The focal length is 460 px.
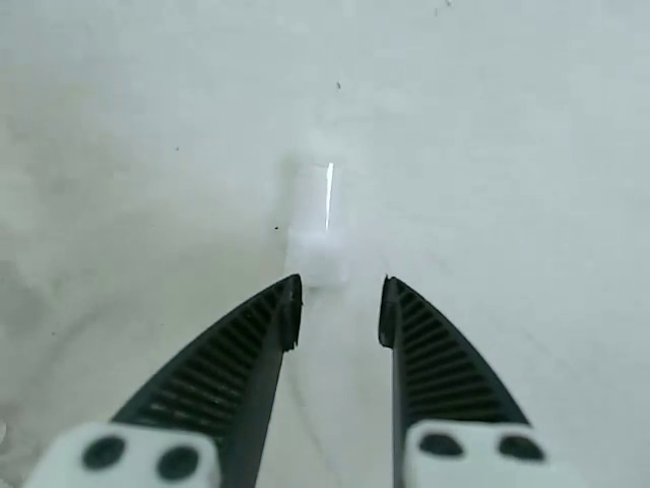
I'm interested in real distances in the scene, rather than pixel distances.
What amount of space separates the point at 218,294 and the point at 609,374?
0.16m

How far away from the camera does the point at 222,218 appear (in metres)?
0.18

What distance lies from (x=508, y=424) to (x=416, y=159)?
10.9 cm

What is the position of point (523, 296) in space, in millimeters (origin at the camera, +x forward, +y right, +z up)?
(175, 72, -20)

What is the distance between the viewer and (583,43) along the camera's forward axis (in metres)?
0.16

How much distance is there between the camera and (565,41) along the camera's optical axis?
0.16m

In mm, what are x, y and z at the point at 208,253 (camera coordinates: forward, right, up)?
(184, -51, -4)

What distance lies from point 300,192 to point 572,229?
10.2 centimetres

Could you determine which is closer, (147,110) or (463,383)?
(463,383)

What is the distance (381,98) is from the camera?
169 mm

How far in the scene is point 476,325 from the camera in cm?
17.9

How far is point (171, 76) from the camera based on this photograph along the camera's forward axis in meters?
0.17

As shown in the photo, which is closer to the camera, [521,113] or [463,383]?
[463,383]

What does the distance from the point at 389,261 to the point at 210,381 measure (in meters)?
0.10

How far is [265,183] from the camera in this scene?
0.18 metres

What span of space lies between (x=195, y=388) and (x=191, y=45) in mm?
132

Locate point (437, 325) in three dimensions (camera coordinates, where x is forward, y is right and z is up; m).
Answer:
(0.111, 0.025, -0.020)

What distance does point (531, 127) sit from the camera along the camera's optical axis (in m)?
0.16

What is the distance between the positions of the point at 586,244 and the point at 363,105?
0.320 ft

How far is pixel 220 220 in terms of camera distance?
181mm
